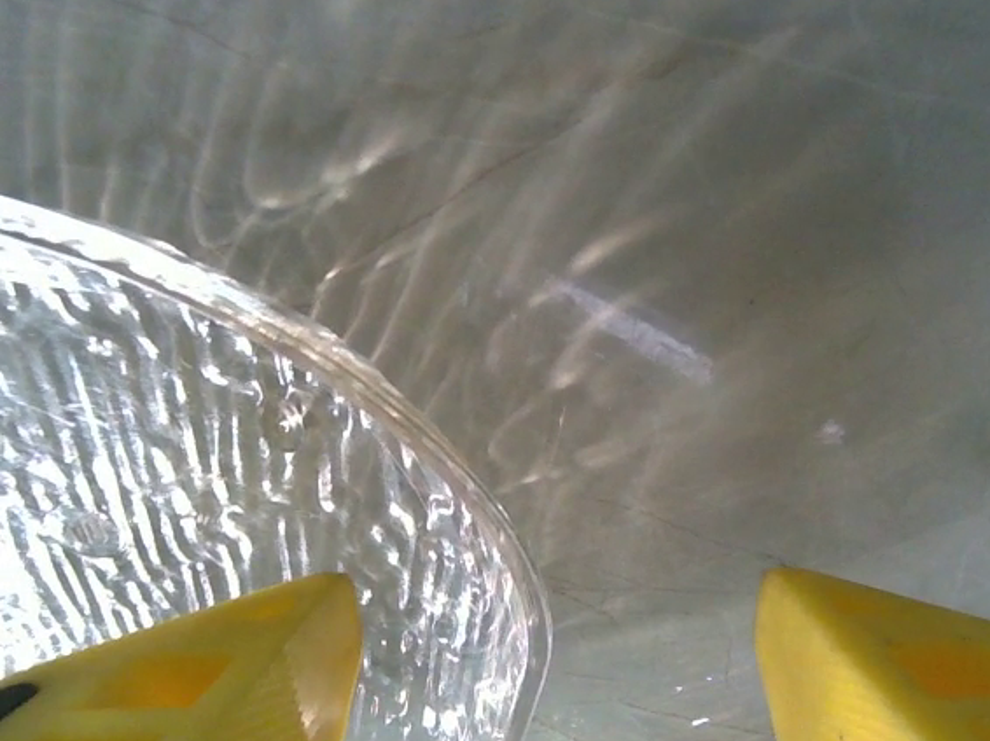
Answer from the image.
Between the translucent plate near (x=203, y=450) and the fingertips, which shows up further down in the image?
the fingertips
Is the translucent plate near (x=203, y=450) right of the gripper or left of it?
left
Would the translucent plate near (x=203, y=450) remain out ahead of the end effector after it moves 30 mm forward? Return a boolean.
false
